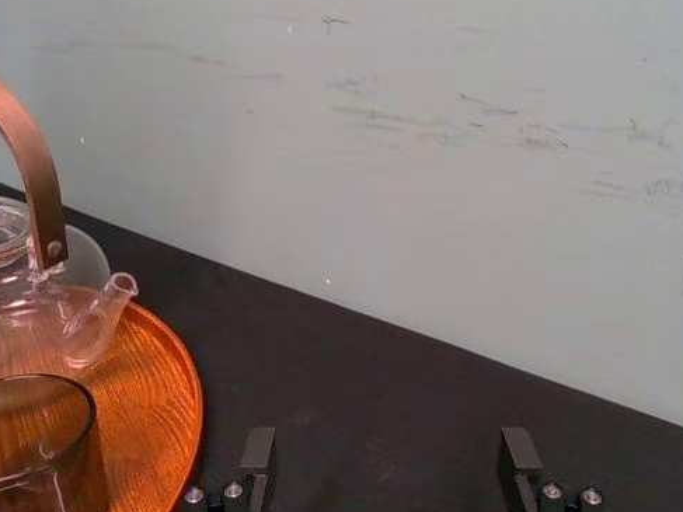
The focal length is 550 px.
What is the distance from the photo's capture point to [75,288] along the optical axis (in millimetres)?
324

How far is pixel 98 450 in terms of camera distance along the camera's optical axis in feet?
0.830

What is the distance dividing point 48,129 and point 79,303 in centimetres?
34.1

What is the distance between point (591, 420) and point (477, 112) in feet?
0.725

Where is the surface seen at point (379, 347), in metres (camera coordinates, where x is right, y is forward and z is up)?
(0.029, 0.421, -0.070)

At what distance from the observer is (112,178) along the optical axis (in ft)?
1.848

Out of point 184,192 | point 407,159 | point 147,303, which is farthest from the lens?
point 184,192

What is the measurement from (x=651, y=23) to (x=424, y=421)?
269 mm

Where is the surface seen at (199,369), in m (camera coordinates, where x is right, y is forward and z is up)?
(-0.097, 0.380, -0.078)

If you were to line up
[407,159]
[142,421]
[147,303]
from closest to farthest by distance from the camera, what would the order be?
[142,421] < [407,159] < [147,303]

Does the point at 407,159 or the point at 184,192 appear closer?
the point at 407,159

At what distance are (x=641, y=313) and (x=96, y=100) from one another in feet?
1.647

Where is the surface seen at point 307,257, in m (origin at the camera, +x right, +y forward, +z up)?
(-0.028, 0.474, -0.002)

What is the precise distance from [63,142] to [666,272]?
22.13 inches

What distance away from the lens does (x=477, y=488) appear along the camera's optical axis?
30.1 cm

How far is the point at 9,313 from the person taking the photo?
30.2 centimetres

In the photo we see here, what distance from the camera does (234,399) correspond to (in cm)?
35.5

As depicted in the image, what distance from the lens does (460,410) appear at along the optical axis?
36.1cm

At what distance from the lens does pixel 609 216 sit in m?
0.349

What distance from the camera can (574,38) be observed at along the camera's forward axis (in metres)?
0.324

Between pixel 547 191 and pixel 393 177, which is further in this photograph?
pixel 393 177

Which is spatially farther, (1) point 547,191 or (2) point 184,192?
(2) point 184,192

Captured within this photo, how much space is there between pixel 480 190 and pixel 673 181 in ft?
0.392
